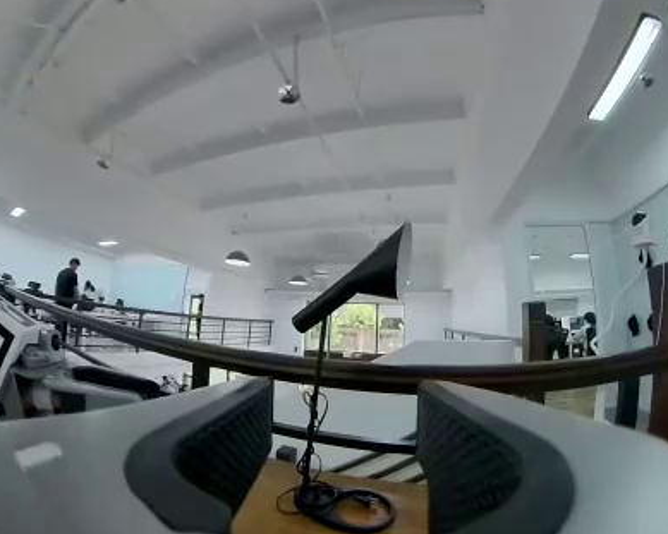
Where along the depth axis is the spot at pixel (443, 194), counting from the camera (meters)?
4.726 meters
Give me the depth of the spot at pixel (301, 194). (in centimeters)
489.5 centimeters
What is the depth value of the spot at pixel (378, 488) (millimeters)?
531 millimeters
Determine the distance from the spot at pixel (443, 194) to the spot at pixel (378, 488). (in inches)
199.2 inches
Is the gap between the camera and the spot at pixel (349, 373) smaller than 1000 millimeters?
Yes
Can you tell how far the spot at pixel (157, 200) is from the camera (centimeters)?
493.9 centimeters
